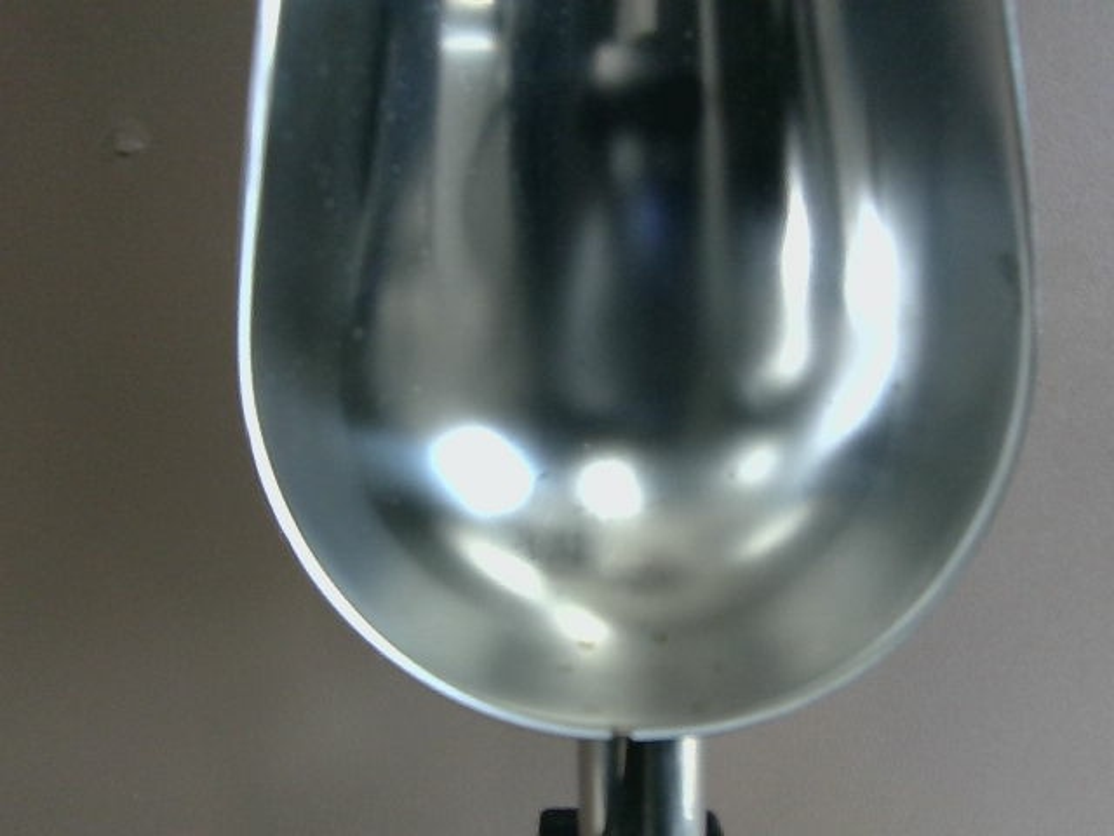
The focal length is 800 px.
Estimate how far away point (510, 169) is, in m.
0.135
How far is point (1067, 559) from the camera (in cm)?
19.3
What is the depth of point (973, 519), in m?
0.122
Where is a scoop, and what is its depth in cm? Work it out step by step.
Location: (636, 296)
Edge pixels: (248, 418), (1022, 418)
Apparent size = 1022 - 248 = 774 px
Physical size: about 11.7 cm
Depth = focal length * physical size / apparent size = 800 * 11.7 / 774 = 12.1 cm
